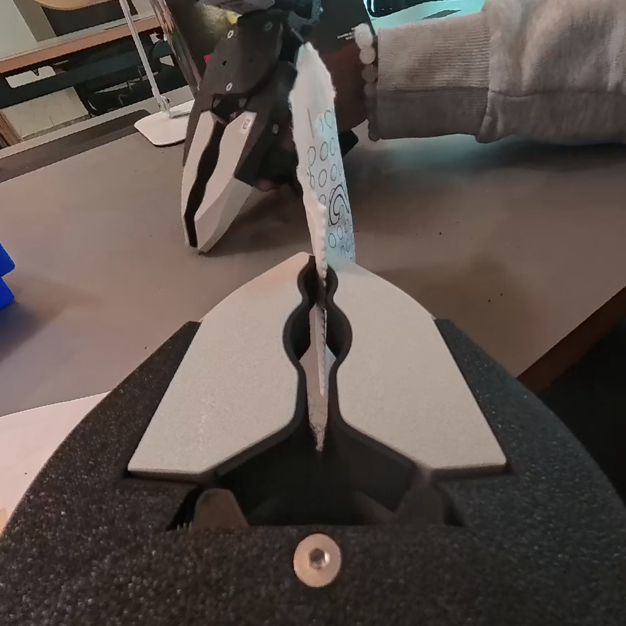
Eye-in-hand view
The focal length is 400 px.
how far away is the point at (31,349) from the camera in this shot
22.9 centimeters
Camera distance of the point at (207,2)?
22.2 centimeters
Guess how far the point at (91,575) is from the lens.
5.2 centimeters
